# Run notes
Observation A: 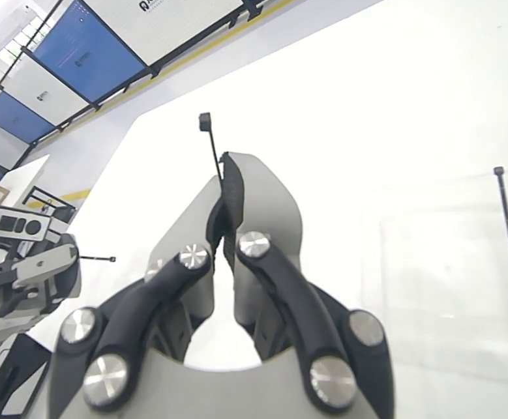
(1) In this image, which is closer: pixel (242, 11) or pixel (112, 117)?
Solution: pixel (242, 11)
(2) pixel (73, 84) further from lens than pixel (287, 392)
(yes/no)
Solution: yes
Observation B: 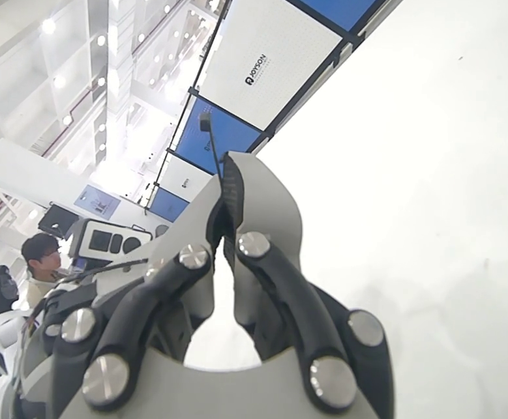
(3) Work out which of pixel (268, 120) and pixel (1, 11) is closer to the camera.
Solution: pixel (268, 120)
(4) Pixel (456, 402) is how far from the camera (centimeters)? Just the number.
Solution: 14.6
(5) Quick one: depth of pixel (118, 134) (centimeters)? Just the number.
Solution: 751.8
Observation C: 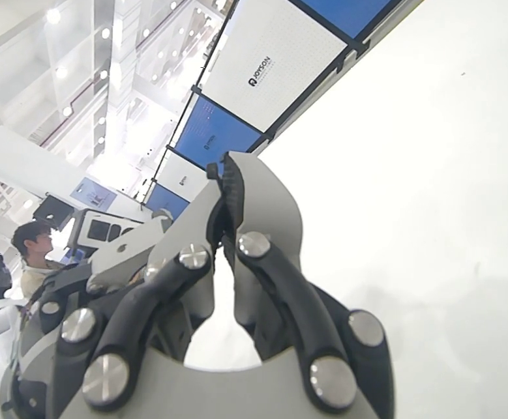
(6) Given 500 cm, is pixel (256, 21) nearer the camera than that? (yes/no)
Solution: yes
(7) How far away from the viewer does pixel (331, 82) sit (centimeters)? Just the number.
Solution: 256.3
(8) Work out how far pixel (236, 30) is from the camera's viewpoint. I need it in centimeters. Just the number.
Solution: 240.9
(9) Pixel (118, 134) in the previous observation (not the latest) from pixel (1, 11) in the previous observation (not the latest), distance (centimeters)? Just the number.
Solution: 341.6
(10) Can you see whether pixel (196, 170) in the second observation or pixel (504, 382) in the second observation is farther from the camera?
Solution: pixel (196, 170) in the second observation
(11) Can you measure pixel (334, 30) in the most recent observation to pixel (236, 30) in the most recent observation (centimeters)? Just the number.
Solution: 81.5
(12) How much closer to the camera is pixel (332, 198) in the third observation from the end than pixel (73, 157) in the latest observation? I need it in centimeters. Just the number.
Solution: 696.4
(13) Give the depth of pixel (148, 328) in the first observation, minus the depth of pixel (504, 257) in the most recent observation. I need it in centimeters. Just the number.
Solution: -9.4
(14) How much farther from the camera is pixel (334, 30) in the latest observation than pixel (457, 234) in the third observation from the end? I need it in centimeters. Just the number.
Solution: 202.9
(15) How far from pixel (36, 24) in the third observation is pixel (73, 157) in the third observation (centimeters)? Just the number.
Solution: 314.8
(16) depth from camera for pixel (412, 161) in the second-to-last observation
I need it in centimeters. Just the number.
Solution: 24.1
